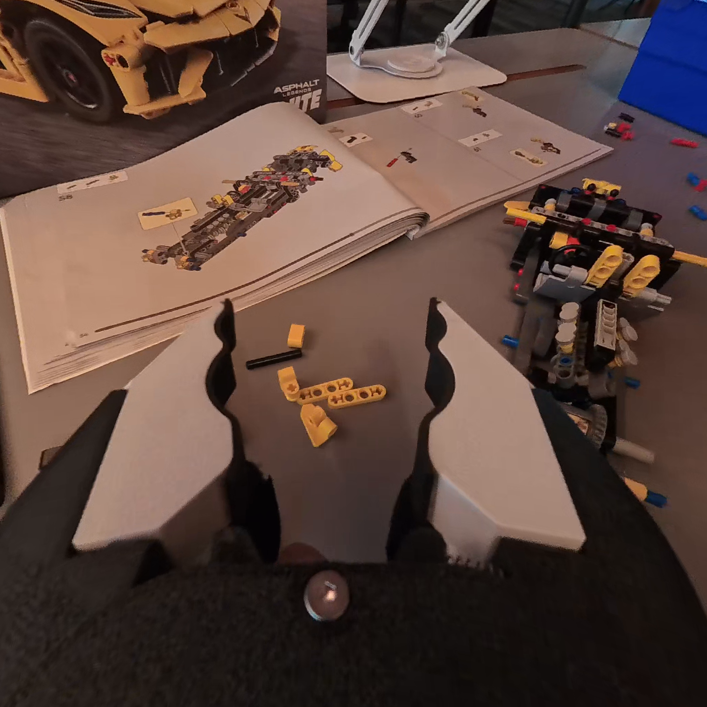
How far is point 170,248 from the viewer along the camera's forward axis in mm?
257

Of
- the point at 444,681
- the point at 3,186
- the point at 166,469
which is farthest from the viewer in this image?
the point at 3,186

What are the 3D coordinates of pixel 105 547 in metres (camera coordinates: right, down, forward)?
(-0.039, 0.030, 0.059)

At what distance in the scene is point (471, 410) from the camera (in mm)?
86

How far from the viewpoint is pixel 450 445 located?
0.08m

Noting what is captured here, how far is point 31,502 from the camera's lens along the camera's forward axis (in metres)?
0.06

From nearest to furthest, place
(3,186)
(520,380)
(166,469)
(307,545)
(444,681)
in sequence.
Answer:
(444,681)
(166,469)
(520,380)
(307,545)
(3,186)

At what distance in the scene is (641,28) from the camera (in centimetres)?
69.0

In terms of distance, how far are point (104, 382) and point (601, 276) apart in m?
0.27

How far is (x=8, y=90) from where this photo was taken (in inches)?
9.31

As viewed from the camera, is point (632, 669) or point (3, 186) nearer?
point (632, 669)

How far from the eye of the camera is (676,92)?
42.7 centimetres

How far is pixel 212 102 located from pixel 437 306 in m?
0.31

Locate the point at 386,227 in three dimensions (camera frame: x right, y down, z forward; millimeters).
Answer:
(23, -90, 263)

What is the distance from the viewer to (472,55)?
1.802 feet

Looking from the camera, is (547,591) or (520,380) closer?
(547,591)

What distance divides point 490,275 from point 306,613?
25.6cm

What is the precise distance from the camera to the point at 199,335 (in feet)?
0.35

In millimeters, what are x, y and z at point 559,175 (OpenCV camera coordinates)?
(192, -168, 354)

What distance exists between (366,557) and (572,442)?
0.368ft

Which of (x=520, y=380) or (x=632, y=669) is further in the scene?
(x=520, y=380)

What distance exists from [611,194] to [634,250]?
0.08m

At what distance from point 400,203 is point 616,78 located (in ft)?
1.64
